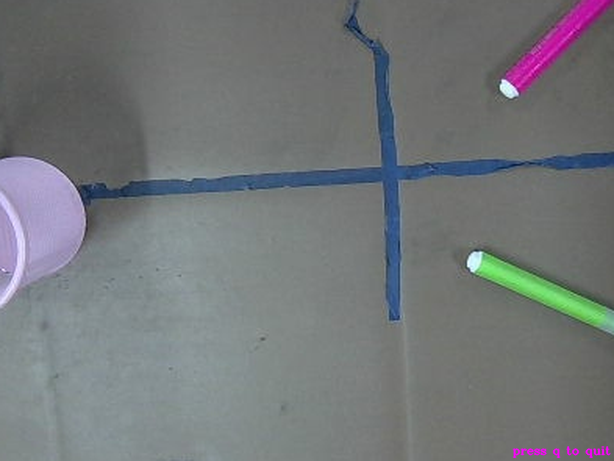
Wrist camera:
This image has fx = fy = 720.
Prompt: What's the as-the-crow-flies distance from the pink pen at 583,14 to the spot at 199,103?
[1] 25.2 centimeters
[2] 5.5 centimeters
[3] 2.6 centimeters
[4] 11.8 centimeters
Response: [1]

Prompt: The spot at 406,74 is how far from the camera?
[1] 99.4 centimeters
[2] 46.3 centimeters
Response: [2]

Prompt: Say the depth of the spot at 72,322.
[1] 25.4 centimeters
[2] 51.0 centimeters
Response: [2]

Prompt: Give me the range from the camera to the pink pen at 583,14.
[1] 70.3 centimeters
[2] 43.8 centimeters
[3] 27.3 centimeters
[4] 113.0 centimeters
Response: [2]

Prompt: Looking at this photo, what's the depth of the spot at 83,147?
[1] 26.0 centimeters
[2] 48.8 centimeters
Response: [2]

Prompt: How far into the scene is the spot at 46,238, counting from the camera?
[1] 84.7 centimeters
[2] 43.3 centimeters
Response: [2]

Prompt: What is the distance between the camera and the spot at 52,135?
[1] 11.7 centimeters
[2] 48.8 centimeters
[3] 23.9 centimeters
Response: [2]

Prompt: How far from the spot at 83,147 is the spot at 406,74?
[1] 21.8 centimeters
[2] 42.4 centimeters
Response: [1]

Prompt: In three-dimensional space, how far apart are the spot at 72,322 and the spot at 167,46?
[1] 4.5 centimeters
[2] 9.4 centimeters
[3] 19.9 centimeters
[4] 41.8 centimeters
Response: [3]

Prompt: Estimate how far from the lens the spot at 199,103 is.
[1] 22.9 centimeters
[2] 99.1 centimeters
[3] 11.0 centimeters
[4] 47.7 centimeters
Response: [4]

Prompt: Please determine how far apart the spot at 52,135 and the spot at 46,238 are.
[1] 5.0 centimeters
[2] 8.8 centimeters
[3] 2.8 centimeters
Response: [2]

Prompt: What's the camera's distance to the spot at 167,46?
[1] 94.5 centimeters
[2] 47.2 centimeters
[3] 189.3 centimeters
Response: [2]

